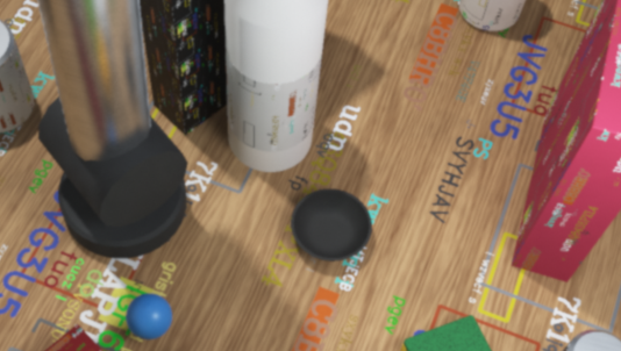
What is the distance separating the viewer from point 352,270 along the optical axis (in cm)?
93.8

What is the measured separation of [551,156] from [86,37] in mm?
450

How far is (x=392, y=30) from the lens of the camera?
1090mm

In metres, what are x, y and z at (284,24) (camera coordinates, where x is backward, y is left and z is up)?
(-0.786, 0.022, 0.123)

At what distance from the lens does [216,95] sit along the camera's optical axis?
3.263 feet

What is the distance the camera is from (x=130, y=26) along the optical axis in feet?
2.29

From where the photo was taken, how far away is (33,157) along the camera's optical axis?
3.214ft

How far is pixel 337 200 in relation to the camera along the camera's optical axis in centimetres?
95.9

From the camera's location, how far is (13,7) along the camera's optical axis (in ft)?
3.53

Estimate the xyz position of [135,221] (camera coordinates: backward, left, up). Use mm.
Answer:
(-883, 163, -43)

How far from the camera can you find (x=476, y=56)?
3.538 feet

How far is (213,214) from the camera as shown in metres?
0.96

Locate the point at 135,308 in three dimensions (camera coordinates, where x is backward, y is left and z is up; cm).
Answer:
(-86.1, 15.9, -12.1)
